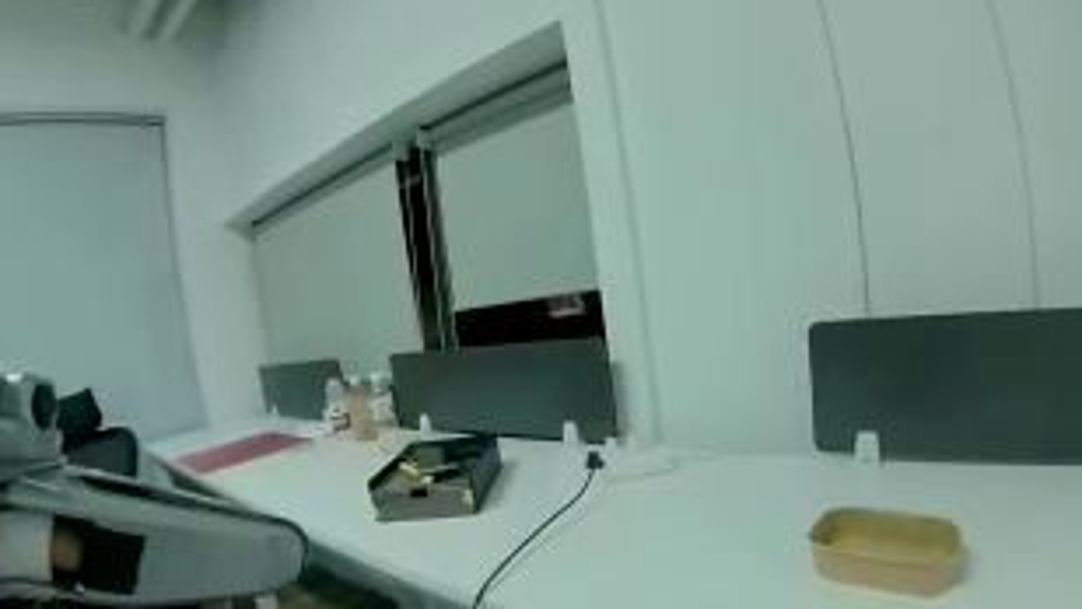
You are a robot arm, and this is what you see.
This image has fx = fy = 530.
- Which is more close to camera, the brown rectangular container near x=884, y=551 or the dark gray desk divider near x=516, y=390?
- The brown rectangular container is in front.
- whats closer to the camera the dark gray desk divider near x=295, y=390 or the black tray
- The black tray, it seems.
